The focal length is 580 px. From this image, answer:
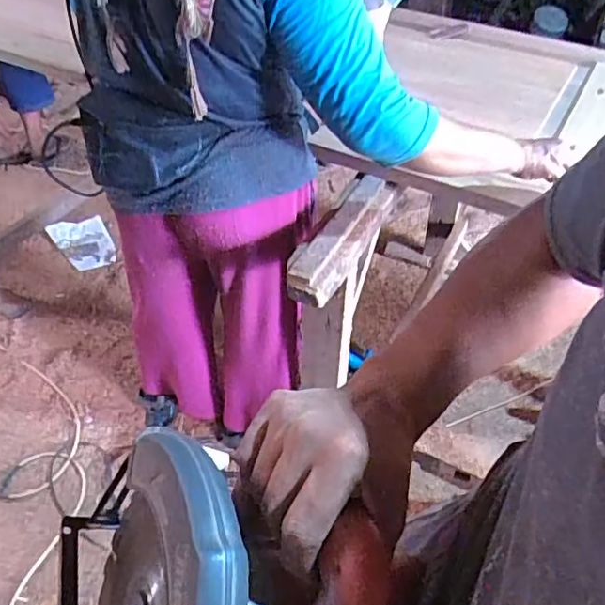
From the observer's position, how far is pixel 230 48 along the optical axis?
76.2 cm

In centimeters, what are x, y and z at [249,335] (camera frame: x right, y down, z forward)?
(-11.1, 7.1, 123.0)

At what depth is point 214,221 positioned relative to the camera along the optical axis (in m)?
0.960

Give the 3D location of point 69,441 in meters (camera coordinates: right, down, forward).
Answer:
(-0.621, 0.370, 1.572)

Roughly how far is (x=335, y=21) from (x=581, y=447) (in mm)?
623

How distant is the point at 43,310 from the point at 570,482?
6.237 feet

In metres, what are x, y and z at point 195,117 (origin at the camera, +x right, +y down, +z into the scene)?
(-0.152, -0.265, 0.845)

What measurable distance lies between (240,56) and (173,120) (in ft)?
0.471

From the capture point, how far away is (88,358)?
1.782 m

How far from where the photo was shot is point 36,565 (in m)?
1.319

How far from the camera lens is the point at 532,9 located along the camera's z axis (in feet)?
7.302

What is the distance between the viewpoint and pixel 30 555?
1343mm

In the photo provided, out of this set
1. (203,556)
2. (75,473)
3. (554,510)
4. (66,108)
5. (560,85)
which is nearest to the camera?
(554,510)

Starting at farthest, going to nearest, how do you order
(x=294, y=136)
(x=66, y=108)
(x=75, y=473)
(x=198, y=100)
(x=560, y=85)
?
1. (x=66, y=108)
2. (x=75, y=473)
3. (x=560, y=85)
4. (x=294, y=136)
5. (x=198, y=100)

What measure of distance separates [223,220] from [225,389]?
2.023 ft

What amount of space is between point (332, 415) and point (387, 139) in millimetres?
547

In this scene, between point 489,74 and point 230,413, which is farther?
point 230,413

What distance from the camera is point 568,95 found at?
1178 millimetres

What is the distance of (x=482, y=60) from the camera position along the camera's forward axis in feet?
4.231

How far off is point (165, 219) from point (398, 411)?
0.707 m

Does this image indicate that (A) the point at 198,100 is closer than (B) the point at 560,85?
Yes

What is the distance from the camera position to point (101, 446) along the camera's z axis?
1.560 meters

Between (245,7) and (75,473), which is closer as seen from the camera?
(245,7)
